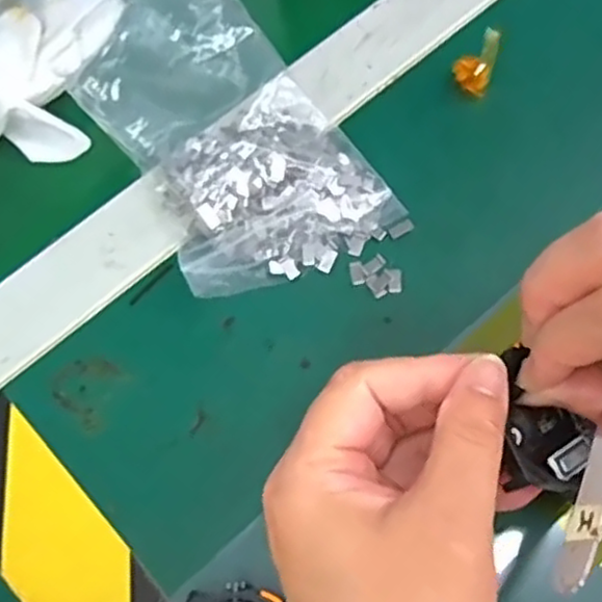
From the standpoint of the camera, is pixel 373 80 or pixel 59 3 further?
pixel 59 3

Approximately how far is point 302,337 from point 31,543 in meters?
0.13

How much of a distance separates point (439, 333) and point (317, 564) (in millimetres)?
135

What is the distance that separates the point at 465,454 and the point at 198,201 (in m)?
0.18

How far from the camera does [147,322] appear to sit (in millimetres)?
311

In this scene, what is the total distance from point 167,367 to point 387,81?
167 mm

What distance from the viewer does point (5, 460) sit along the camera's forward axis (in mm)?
295

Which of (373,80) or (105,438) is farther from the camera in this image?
(373,80)

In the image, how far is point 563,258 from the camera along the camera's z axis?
187mm

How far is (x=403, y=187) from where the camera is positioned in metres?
0.32

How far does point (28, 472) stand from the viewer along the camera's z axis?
0.952 feet

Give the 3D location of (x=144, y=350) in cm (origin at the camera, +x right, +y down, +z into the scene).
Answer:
(-6.3, 2.2, 30.6)

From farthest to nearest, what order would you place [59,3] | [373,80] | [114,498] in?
[59,3] > [373,80] > [114,498]

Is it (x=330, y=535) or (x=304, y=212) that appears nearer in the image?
(x=330, y=535)

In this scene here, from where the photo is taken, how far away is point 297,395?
28.7 centimetres

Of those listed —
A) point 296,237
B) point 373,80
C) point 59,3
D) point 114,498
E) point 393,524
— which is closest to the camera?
point 393,524

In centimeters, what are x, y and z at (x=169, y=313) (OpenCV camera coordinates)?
(-5.3, 0.6, 31.1)

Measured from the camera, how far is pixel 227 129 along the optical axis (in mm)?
345

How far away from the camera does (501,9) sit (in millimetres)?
355

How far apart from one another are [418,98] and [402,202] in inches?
2.24

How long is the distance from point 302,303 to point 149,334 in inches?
2.52

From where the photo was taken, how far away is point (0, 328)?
1.059ft

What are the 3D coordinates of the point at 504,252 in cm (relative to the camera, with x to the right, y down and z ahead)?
(8.6, -2.0, 29.8)
